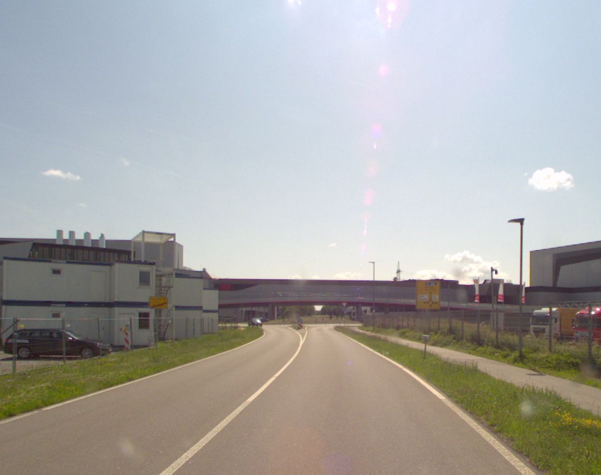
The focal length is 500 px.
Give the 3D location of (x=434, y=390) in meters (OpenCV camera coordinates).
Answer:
(2.78, 3.09, 9.65)

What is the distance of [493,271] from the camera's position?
2932 centimetres

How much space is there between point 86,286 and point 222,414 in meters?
29.8

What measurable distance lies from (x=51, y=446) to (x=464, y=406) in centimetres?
602

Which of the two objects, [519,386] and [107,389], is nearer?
[519,386]

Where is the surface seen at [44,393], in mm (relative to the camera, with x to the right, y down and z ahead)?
(-4959, 3052, 9929)

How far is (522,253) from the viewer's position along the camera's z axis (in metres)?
17.5

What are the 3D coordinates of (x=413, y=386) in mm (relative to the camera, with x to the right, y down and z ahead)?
(2469, 3181, 10189)

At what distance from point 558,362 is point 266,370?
903 cm

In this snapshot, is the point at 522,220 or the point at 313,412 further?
the point at 522,220

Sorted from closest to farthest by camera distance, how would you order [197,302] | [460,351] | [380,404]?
[380,404]
[460,351]
[197,302]

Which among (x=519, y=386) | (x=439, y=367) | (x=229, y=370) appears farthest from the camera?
(x=229, y=370)

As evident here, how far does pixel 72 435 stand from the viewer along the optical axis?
677 centimetres

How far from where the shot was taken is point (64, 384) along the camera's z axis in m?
11.1

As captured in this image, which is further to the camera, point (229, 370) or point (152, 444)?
point (229, 370)

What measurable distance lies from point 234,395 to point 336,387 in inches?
88.9

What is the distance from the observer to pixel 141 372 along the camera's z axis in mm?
14201

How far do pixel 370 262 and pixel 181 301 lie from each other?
2238 cm

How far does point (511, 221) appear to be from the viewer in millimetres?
17537

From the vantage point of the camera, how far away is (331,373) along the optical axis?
43.6 feet

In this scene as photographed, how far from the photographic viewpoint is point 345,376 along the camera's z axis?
41.1 ft

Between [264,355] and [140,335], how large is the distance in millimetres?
15335

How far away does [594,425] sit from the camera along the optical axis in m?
5.73
